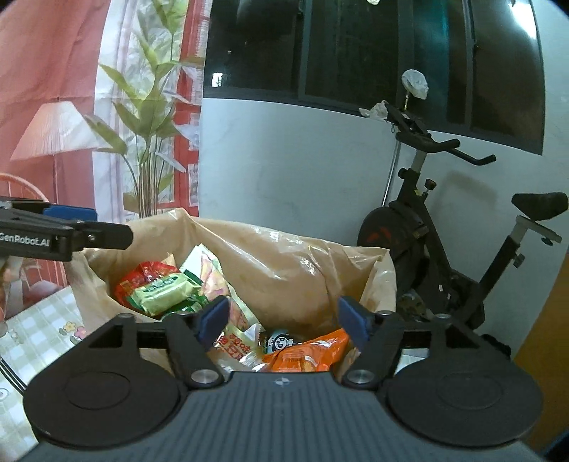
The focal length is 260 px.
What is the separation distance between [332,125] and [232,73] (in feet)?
1.924

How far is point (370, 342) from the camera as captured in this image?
72 millimetres

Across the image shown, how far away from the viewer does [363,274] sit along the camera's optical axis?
0.275 m

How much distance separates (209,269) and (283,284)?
88 mm

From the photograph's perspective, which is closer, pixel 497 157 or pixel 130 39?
pixel 130 39

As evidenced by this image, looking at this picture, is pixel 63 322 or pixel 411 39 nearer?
pixel 63 322

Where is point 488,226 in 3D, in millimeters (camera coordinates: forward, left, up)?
(941, -942, 38)

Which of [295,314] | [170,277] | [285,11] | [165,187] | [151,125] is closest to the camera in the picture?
[170,277]

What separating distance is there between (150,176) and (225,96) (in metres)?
0.590

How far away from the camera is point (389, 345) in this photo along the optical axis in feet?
0.226

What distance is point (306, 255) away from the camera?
11.84 inches

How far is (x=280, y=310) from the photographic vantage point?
0.324 m

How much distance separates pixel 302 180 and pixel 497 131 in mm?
1071

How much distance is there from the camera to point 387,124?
138.7 centimetres

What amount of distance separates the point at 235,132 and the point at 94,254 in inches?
39.04

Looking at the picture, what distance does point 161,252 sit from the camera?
0.327m

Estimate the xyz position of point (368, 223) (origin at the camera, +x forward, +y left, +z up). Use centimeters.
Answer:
(139.8, -47.3, 6.1)

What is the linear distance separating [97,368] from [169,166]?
0.778 meters

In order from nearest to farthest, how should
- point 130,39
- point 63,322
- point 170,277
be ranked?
point 170,277 → point 63,322 → point 130,39

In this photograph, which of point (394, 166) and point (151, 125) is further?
point (394, 166)

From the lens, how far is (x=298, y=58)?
3.950ft

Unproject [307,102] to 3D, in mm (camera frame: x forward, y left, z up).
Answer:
(1264, -135, 692)

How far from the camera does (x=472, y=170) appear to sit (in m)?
1.005
